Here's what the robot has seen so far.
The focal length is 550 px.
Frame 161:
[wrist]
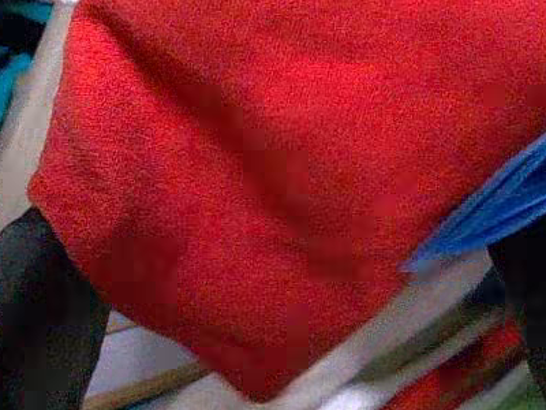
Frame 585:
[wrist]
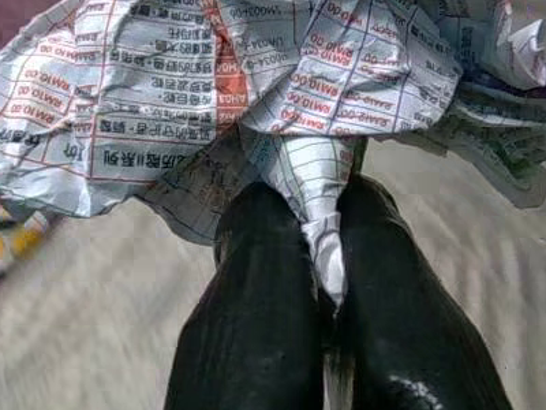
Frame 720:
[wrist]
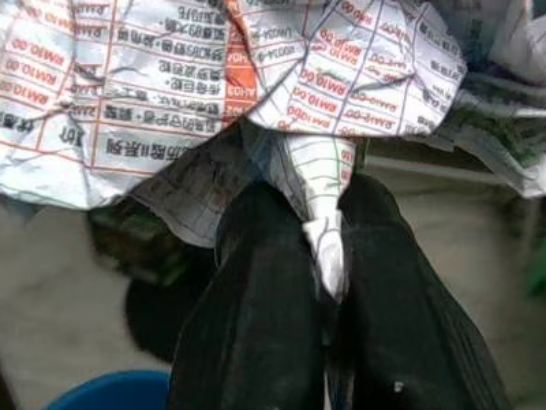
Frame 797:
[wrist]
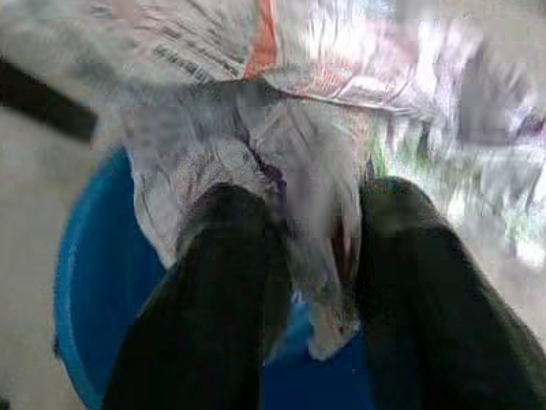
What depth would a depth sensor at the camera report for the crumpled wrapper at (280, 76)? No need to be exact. The crumpled wrapper at (280, 76) sits 4 in from the camera.
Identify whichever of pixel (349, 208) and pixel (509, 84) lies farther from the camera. Measured from the camera, the farther of pixel (349, 208) and pixel (509, 84) is pixel (509, 84).
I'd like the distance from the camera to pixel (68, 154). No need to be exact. The photo places pixel (68, 154) at a depth of 24 in.
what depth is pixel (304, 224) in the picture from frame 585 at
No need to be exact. Pixel (304, 224) in the picture from frame 585 lies at roughly 3 in from the camera.
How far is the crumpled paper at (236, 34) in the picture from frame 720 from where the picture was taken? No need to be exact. The camera's distance to the crumpled paper at (236, 34) in the picture from frame 720 comes out to 4 in.
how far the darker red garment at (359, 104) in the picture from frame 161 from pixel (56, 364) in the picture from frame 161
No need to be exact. Taking depth into account, the darker red garment at (359, 104) in the picture from frame 161 and pixel (56, 364) in the picture from frame 161 are 2 in apart.
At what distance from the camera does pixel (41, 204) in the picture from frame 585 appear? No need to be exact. The depth of pixel (41, 204) in the picture from frame 585 is 3 in.
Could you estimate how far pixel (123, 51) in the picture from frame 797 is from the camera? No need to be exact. From the lens, pixel (123, 51) in the picture from frame 797 is about 4 in away.
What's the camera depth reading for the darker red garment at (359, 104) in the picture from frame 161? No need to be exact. The depth at the darker red garment at (359, 104) in the picture from frame 161 is 3 in.
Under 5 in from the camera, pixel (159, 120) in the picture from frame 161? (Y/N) Y
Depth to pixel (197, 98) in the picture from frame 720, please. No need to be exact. In camera coordinates, pixel (197, 98) in the picture from frame 720 has a depth of 4 in.
